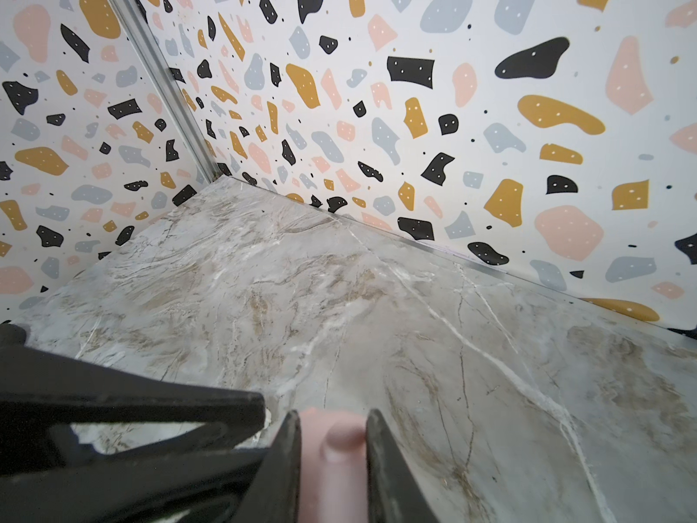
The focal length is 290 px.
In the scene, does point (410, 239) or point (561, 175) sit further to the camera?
point (410, 239)

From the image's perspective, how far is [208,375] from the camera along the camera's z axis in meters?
0.332

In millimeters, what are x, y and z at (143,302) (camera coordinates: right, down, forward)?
(-314, 58, 432)

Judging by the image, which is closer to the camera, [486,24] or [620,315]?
[486,24]

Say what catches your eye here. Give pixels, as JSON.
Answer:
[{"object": "pink eared plastic dome cap", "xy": [332, 448]}]

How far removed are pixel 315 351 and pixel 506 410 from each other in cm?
19.0

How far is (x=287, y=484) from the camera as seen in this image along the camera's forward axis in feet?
0.218

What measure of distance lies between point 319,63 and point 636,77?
0.996ft

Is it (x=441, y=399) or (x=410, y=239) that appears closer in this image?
(x=441, y=399)

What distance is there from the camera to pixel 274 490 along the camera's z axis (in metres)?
0.064

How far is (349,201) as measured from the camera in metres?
0.488

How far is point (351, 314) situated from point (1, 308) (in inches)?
25.07

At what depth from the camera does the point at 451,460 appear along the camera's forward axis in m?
0.246

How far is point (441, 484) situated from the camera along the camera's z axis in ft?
0.774

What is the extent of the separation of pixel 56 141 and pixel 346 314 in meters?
0.580

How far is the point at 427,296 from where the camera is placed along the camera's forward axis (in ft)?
1.169

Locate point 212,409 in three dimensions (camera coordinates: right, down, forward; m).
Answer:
(-0.040, 0.040, 0.084)

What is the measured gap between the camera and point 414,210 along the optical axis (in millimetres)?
419
